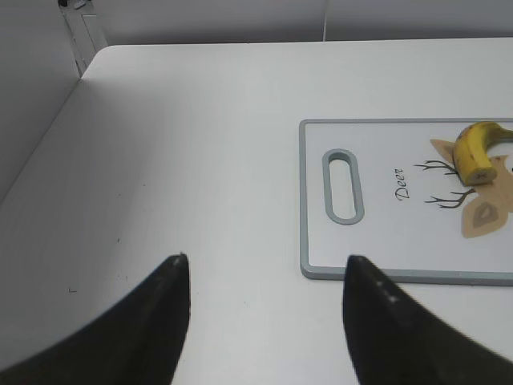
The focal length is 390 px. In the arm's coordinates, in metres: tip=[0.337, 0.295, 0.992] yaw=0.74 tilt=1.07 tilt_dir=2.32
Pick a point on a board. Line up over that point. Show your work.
Board: pixel (430, 228)
Going straight down, the gripper lands: below the picture
Offset right in the picture ≈ 0.165 m
Offset up in the picture ≈ 0.173 m
Picture right, in the arm's axes = (cos(yaw), sin(yaw)) = (cos(0.74), sin(0.74)) = (0.738, 0.674)
Picture up, in the arm's axes = (-sin(yaw), cos(yaw)) = (-0.674, 0.738)
Move = offset right · picture right + offset up · picture up = 0.165 · (0.738, 0.674) + 0.173 · (-0.674, 0.738) = (0.005, 0.239) m
Target = tip + move = (0.337, 0.295) + (0.005, 0.239) = (0.342, 0.534) m
Distance to move = √(0.005² + 0.239²) = 0.239 m
Lined up to begin with (within 0.02 m)? 0.239 ≥ 0.02, so no
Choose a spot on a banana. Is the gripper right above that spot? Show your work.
Banana: pixel (474, 168)
Going straight down, the gripper lands: below the picture
Offset right in the picture ≈ 0.218 m
Offset up in the picture ≈ 0.230 m
Picture right, in the arm's axes = (cos(yaw), sin(yaw)) = (cos(0.74), sin(0.74)) = (0.738, 0.674)
Picture up, in the arm's axes = (-sin(yaw), cos(yaw)) = (-0.674, 0.738)
Move = offset right · picture right + offset up · picture up = 0.218 · (0.738, 0.674) + 0.230 · (-0.674, 0.738) = (0.006, 0.317) m
Target = tip + move = (0.337, 0.295) + (0.006, 0.317) = (0.343, 0.612) m
Distance to move = √(0.006² + 0.317²) = 0.317 m
Lined up (within 0.02 m)? 0.317 ≥ 0.02, so no
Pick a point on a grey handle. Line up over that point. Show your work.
Grey handle: pixel (339, 154)
Going straight down, the gripper lands: below the picture
Offset right in the picture ≈ 0.088 m
Offset up in the picture ≈ 0.285 m
Picture right, in the arm's axes = (cos(yaw), sin(yaw)) = (cos(0.74), sin(0.74)) = (0.738, 0.674)
Picture up, in the arm's axes = (-sin(yaw), cos(yaw)) = (-0.674, 0.738)
Move = offset right · picture right + offset up · picture up = 0.088 · (0.738, 0.674) + 0.285 · (-0.674, 0.738) = (-0.127, 0.270) m
Target = tip + move = (0.337, 0.295) + (-0.127, 0.270) = (0.210, 0.565) m
Distance to move = √((-0.127)² + 0.270²) = 0.298 m
Lined up to begin with (within 0.02 m)? 0.298 ≥ 0.02, so no
